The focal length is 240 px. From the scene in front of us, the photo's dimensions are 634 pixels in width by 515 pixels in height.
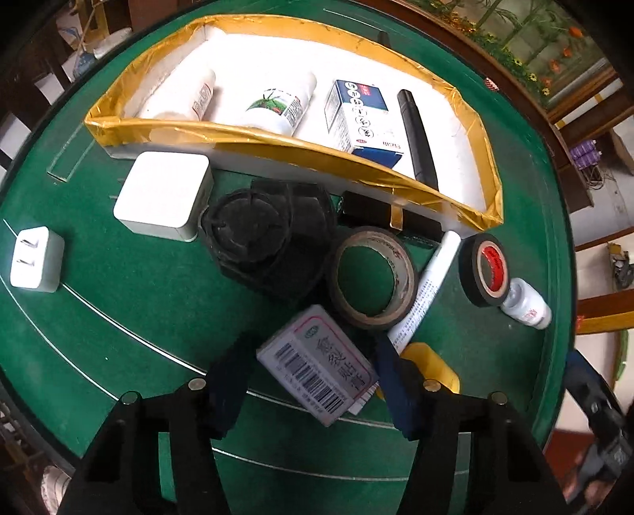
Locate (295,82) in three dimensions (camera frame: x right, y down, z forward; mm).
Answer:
(-12, -125, 124)

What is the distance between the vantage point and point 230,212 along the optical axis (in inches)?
4.29

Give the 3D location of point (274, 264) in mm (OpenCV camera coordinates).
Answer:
(-17, -4, 105)

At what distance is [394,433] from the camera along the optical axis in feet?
0.433

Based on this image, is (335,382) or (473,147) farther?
(473,147)

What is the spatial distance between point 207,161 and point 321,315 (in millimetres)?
100

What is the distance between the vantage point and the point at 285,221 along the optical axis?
0.112 m

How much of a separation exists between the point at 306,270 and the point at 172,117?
121mm

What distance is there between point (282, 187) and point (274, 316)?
6.8 cm

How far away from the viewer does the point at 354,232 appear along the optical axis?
0.130 metres

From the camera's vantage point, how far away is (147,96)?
0.127m

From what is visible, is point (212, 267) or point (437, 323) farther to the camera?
point (437, 323)

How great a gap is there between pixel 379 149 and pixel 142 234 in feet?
0.489

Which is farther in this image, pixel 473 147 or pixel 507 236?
pixel 507 236

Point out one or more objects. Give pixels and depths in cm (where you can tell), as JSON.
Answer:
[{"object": "black round fan", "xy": [265, 237], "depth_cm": 10.8}, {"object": "barcode", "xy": [310, 378], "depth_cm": 9.4}, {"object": "yellow-rimmed white tray", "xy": [277, 136], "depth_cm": 9.7}, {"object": "brown tape roll", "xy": [372, 277], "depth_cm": 14.7}, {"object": "small plug", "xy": [36, 258]}, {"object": "white charger", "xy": [162, 194], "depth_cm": 10.5}]

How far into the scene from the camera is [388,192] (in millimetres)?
129

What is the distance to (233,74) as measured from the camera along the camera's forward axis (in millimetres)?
153

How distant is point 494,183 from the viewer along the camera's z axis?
0.454 feet
